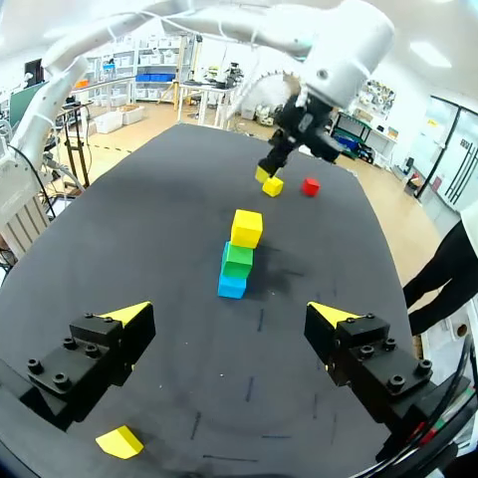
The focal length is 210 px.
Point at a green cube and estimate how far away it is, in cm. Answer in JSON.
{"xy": [236, 258], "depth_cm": 23.3}
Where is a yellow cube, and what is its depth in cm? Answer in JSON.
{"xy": [247, 221], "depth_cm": 23.3}
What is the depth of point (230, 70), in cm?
201.8
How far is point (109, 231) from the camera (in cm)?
29.2
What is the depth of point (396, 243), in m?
1.653
